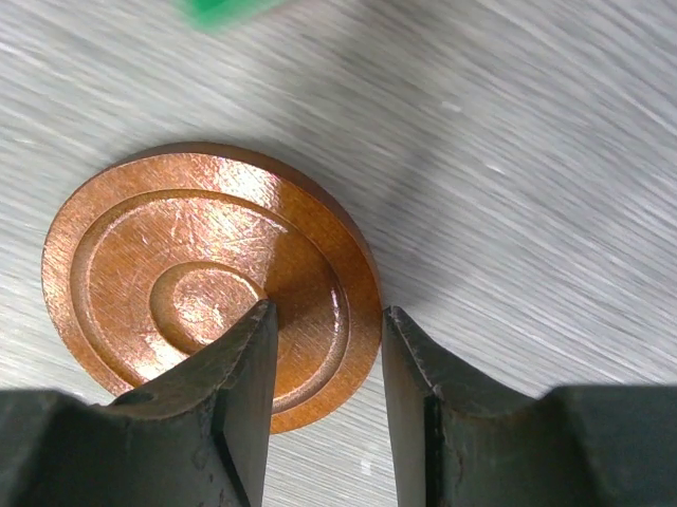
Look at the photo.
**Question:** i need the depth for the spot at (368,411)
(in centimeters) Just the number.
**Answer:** 17.8

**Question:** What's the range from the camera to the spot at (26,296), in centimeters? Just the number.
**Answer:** 15.9

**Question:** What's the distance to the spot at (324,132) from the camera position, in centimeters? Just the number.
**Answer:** 12.7

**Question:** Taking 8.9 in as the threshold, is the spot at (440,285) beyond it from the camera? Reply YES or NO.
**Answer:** NO

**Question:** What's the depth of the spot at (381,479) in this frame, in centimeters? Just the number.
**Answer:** 19.7

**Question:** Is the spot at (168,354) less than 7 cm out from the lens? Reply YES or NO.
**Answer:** NO

